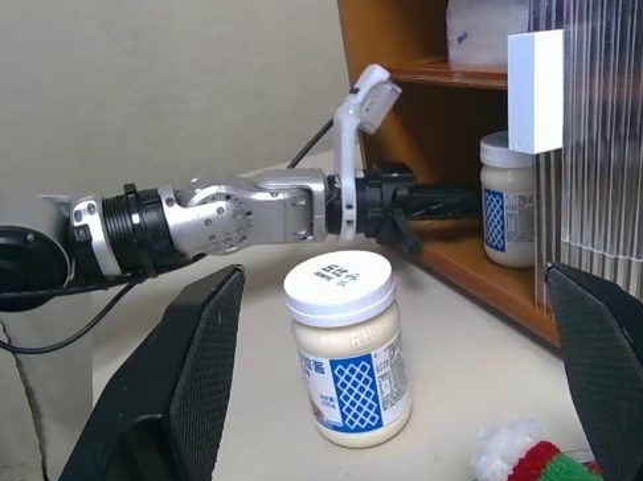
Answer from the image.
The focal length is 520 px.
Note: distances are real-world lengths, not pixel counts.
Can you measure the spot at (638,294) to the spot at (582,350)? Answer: Roughly 18.7 cm in a straight line.
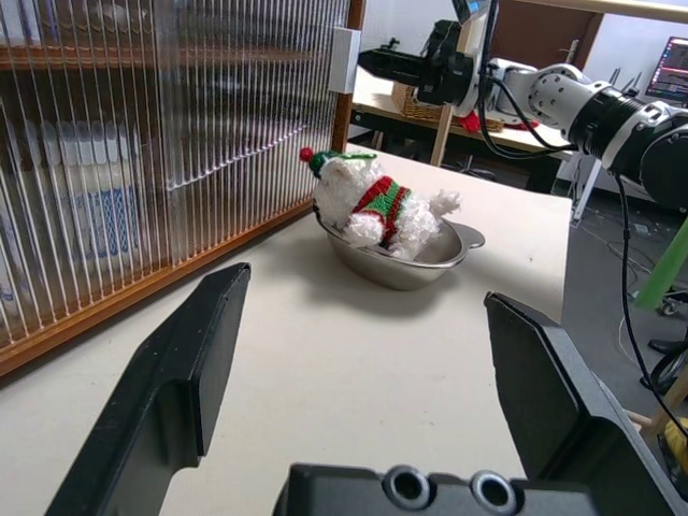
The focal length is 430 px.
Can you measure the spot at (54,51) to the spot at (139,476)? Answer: Roughly 21.6 cm in a straight line.
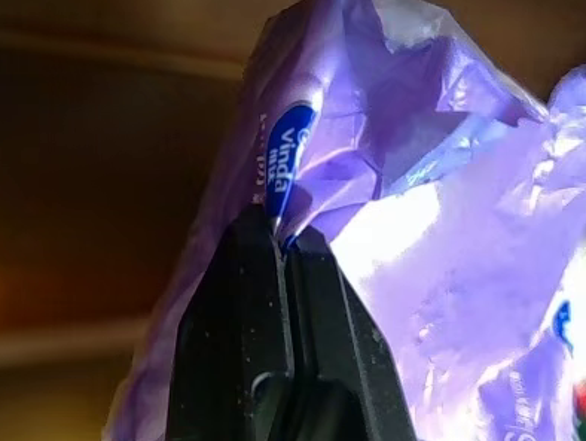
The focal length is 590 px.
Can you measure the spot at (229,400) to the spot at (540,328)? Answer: Roughly 11.5 cm in a straight line.
